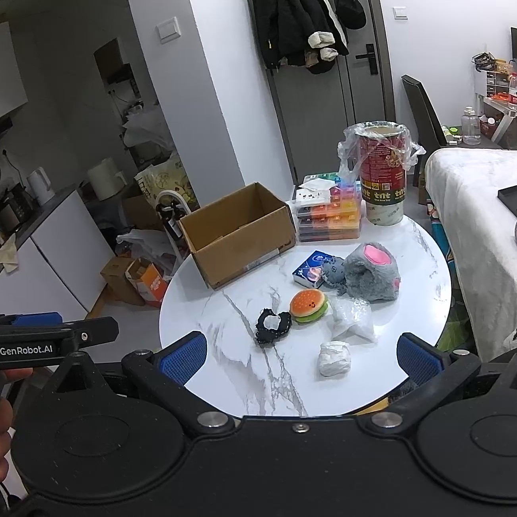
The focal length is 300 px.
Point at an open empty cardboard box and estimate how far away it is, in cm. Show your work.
Pixel: (239, 233)
Edge pixels: (192, 257), (288, 206)
Size in the image = sqrt((288 - 192)**2 + (257 - 206)**2) = 109 px
Physical size ~ 20.3 cm
Distance from the camera = focal length * physical size / size in the image = 300 * 20.3 / 109 = 55.9 cm
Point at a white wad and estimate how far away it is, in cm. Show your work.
Pixel: (334, 358)
Edge pixels: (317, 359), (350, 359)
Size in the image = 350 - 317 = 33 px
Physical size ~ 4.5 cm
Distance from the camera = focal length * physical size / size in the image = 300 * 4.5 / 33 = 40.9 cm
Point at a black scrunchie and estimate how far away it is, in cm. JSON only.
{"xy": [273, 323], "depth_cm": 46.1}
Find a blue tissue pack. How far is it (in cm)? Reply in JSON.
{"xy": [308, 269], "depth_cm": 53.6}
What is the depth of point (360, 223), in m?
0.599
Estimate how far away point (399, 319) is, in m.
0.441
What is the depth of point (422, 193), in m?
1.790
